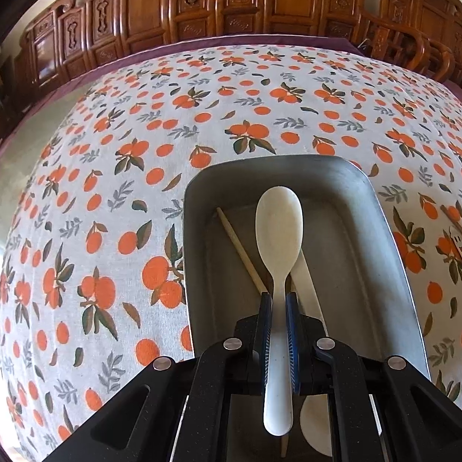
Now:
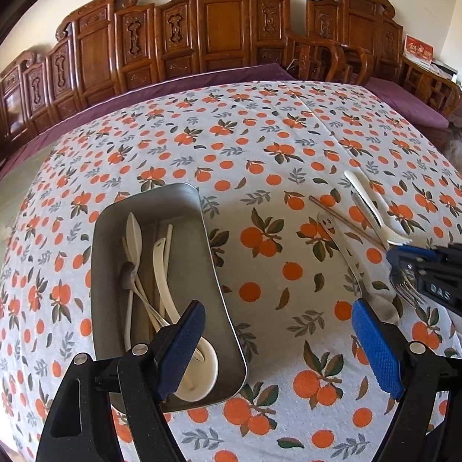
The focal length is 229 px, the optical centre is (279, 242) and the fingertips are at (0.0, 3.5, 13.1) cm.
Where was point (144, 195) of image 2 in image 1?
[266, 161]
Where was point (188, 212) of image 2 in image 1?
[324, 196]
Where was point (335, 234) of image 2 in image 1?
out of view
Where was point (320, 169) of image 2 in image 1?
[442, 174]
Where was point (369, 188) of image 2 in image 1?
out of view
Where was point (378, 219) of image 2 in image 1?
out of view
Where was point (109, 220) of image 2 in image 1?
[205, 190]
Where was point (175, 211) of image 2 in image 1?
[302, 190]
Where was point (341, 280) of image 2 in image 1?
out of view
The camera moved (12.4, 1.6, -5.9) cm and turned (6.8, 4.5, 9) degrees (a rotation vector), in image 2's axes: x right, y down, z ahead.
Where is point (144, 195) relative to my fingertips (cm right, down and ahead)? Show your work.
Match in image 1: (266, 161)
Lens distortion: too large to triangulate
Depth ≈ 21.3 cm
Right of the camera ≈ -14.5 cm
Down from the camera ≈ -5.1 cm
Offset = (right, down, depth) − fingertips = (-14.5, -5.1, 21.3) − (0.0, 3.5, 13.1) = (-14.5, -8.6, 8.2) cm
If I closed now, would that point be between the fingertips? no
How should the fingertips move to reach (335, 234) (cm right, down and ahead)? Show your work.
Match in image 1: out of view, so can't triangulate
Depth ≈ 26.5 cm
Right of the camera = (x − centre x) × depth ÷ focal length = (335 − 279) × 26.5 ÷ 229 = 6.5 cm
Down from the camera = (y − centre y) × depth ÷ focal length = (234 − 242) × 26.5 ÷ 229 = -0.9 cm
Offset = (right, down, depth) − fingertips = (6.5, -0.9, 26.5) − (0.0, 3.5, 13.1) = (6.5, -4.4, 13.4) cm
If I closed now, would that point be between the fingertips? no
